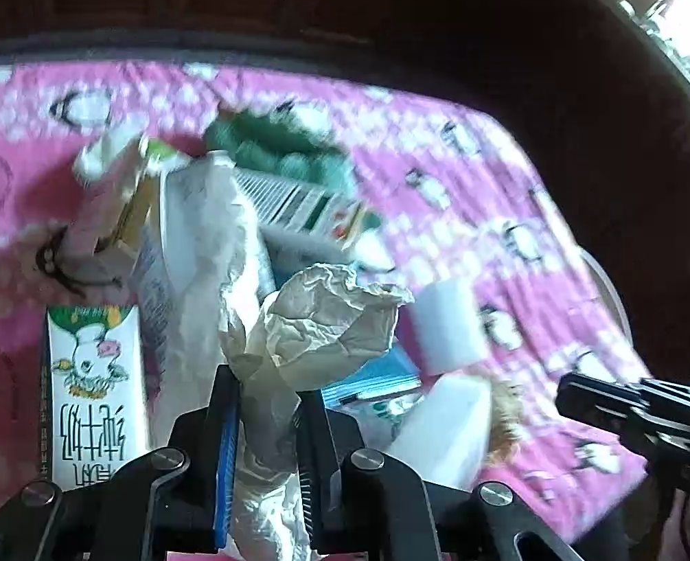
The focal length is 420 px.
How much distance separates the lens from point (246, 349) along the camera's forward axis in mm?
112

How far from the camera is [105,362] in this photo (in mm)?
166

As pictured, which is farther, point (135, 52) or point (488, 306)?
point (135, 52)

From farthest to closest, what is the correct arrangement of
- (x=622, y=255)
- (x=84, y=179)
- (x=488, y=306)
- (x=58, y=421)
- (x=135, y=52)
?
(x=622, y=255) → (x=135, y=52) → (x=488, y=306) → (x=84, y=179) → (x=58, y=421)

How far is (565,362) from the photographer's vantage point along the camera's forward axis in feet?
1.139

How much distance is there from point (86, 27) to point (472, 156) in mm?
1150

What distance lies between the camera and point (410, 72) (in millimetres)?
1529

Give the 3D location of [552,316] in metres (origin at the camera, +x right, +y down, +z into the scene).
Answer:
(0.200, 0.034, 0.370)

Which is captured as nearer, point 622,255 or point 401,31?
point 622,255

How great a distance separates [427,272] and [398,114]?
191 millimetres

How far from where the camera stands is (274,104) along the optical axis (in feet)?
1.145

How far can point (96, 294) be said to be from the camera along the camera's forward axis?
8.30 inches

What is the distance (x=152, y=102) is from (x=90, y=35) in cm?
103.0

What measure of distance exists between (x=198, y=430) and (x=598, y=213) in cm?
142.6

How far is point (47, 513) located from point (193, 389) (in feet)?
0.250

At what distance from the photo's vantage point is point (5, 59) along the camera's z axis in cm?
79.9

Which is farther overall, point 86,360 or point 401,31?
point 401,31

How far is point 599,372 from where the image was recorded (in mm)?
349

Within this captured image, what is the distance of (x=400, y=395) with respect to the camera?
230mm

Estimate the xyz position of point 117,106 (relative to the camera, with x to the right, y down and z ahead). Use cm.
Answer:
(-17.2, -13.8, 27.6)

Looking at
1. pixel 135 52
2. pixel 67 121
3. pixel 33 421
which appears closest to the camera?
pixel 33 421

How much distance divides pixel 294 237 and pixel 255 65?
1211 mm

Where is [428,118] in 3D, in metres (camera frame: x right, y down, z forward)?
(0.098, -0.177, 0.442)
